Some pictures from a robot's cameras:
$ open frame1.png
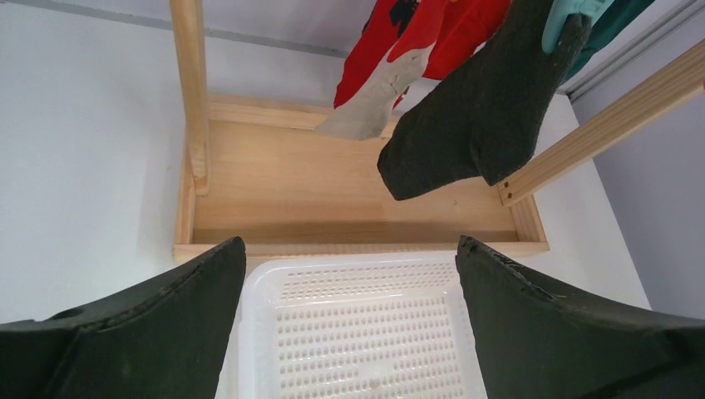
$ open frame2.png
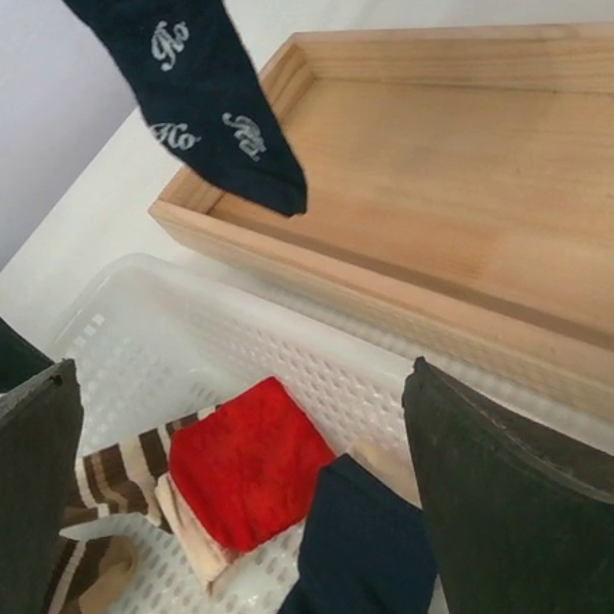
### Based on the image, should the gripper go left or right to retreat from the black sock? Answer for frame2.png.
Right

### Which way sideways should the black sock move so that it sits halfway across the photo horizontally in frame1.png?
Left

